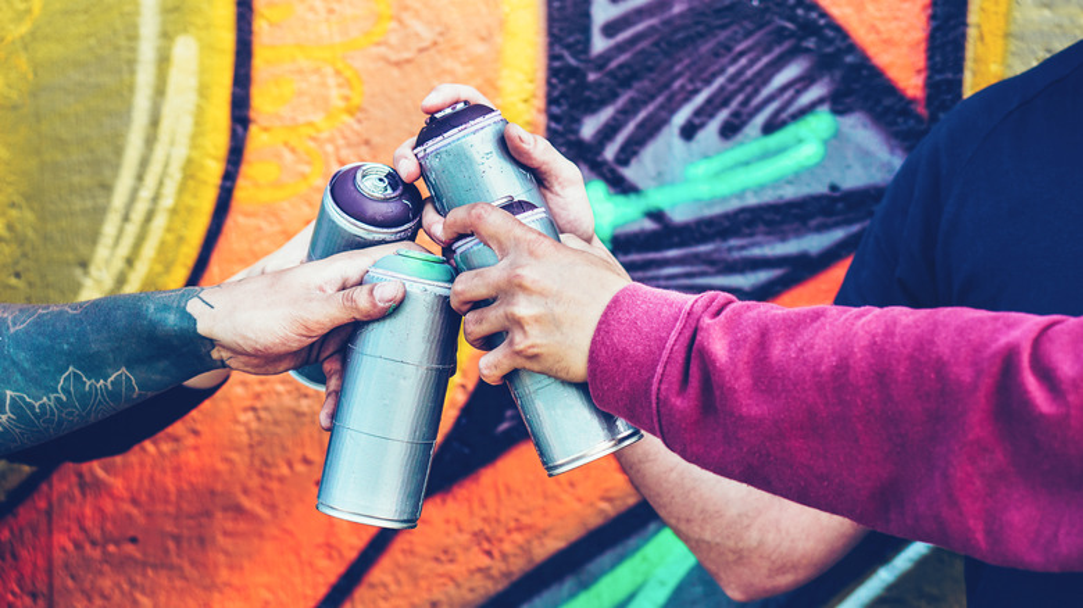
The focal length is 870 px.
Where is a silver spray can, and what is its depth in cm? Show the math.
Location: (392, 397)
Edge pixels: (364, 522), (425, 253)
Span in the image = √((425 - 364)² + (522 - 253)²) = 276 px
Real span ≈ 19.0 cm
Distance from the camera = focal length × real span / span in the image = 870 × 19.0 / 276 = 59.9 cm
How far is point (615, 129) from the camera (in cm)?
90.9
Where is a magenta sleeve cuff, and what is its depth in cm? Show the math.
Location: (633, 351)
Edge pixels: (618, 415), (650, 288)
Span in the image = √((650 - 618)² + (415 - 288)²) = 131 px
Real span ≈ 7.6 cm
Distance from the camera = focal length × real span / span in the image = 870 × 7.6 / 131 = 50.5 cm
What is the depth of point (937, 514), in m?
0.452
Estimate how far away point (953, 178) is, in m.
0.679
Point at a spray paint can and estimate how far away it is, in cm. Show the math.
Location: (546, 394)
Edge pixels: (496, 203), (582, 464)
Span in the image = √((582 - 496)² + (464 - 203)²) = 275 px
Real span ≈ 18.3 cm
Distance from the camera = focal length × real span / span in the image = 870 × 18.3 / 275 = 57.9 cm
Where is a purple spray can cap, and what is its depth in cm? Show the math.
Location: (375, 196)
Edge pixels: (332, 181), (420, 211)
Span in the image = √((420 - 332)² + (211 - 181)²) = 93 px
Real span ≈ 6.7 cm
Distance from the camera = focal length × real span / span in the image = 870 × 6.7 / 93 = 62.7 cm
